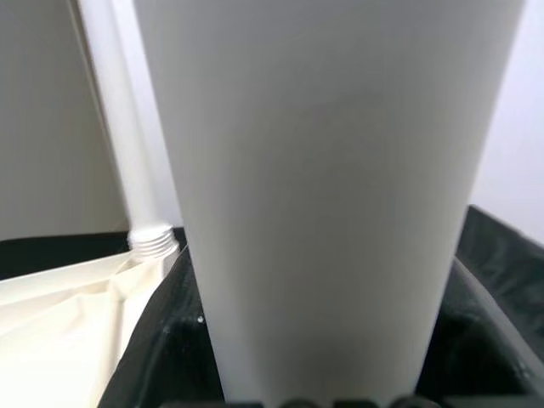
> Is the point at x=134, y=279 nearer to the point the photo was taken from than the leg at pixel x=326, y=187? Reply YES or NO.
NO
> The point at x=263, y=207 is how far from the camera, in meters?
0.05
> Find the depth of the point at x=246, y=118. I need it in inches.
2
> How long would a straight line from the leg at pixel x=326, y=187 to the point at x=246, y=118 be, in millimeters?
15
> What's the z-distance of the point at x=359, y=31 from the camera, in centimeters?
4
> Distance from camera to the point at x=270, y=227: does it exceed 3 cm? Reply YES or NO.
YES
